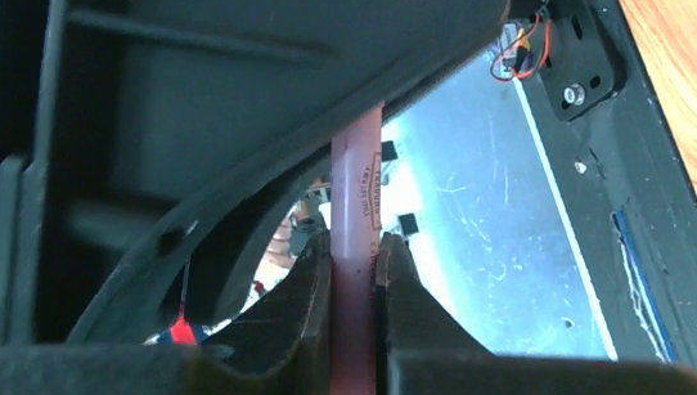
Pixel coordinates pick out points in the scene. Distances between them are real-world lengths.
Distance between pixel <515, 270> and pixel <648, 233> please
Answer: Roughly 19.3 cm.
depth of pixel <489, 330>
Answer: Roughly 60.2 cm.
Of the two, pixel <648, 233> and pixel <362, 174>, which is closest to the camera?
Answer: Pixel <362, 174>.
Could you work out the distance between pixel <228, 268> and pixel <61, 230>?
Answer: Roughly 4.7 cm.
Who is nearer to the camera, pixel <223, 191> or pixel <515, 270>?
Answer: Pixel <223, 191>.
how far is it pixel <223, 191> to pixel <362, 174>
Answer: Roughly 3.0 cm.
